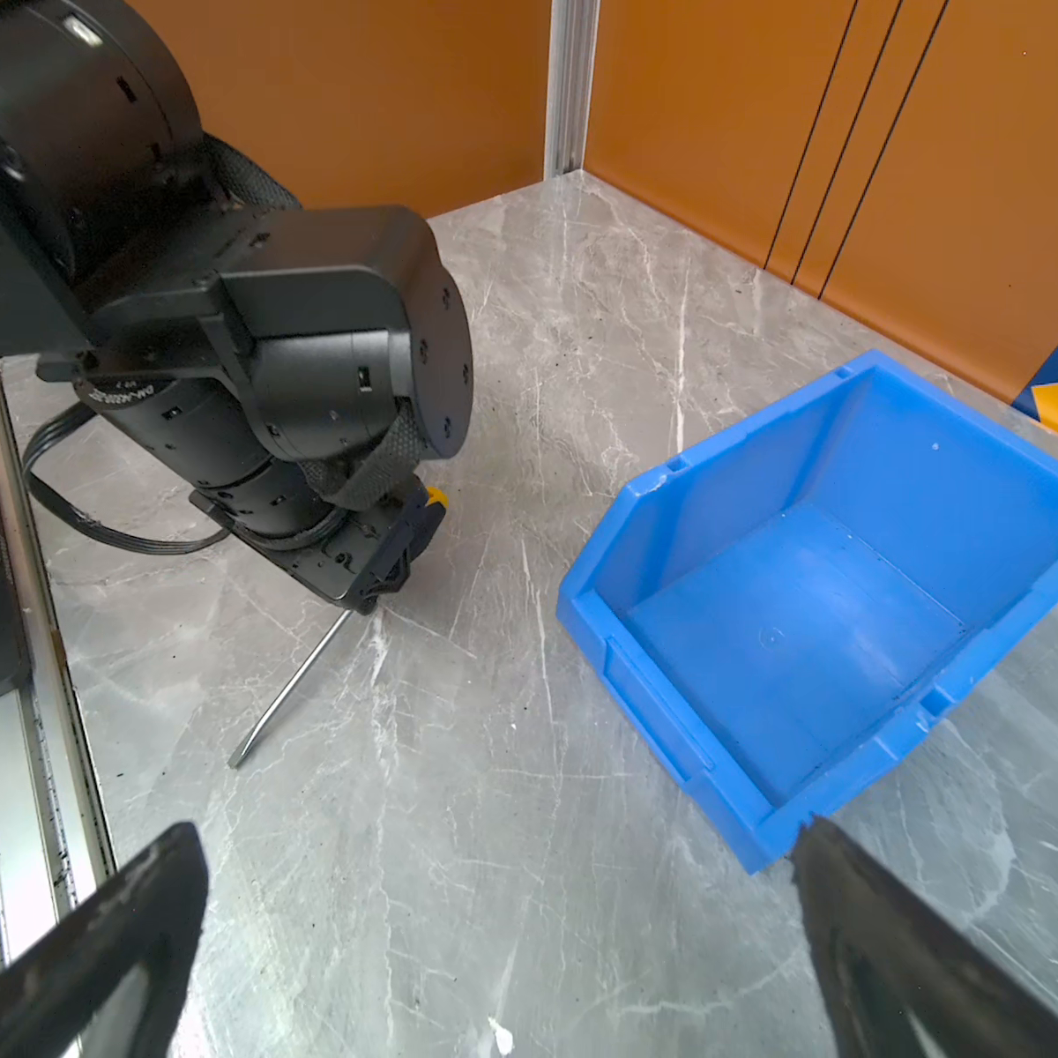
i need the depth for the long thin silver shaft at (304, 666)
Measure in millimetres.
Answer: Roughly 358 millimetres from the viewpoint.
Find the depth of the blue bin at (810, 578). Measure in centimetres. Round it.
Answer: Roughly 39 centimetres.
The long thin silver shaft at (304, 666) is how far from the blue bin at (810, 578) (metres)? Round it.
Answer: That's roughly 0.33 metres.
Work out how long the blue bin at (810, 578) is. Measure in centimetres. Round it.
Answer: Approximately 25 centimetres.
